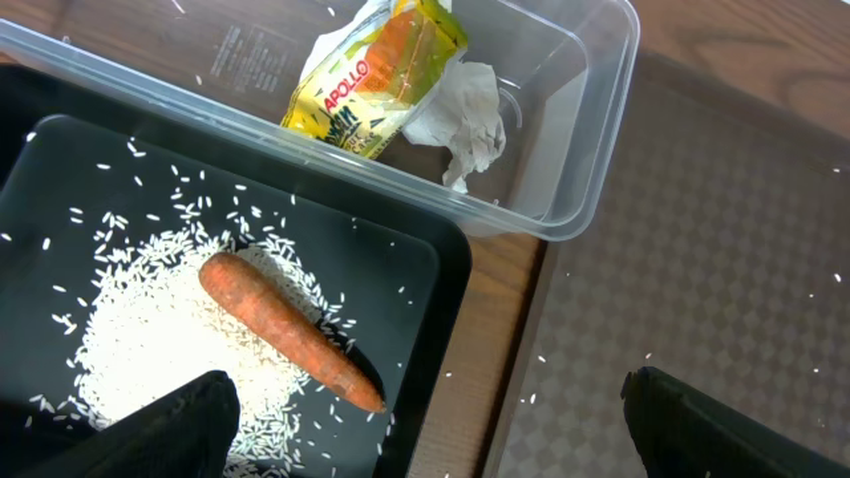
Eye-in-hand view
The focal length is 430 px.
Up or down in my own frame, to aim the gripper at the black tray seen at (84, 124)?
Up
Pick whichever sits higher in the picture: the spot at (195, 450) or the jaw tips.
The jaw tips
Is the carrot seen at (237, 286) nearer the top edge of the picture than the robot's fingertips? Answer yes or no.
Yes
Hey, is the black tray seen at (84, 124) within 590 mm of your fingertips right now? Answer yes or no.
Yes
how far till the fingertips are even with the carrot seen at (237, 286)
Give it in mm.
122 mm
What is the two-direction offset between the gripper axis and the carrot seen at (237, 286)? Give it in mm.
100 mm to the left and 49 mm down
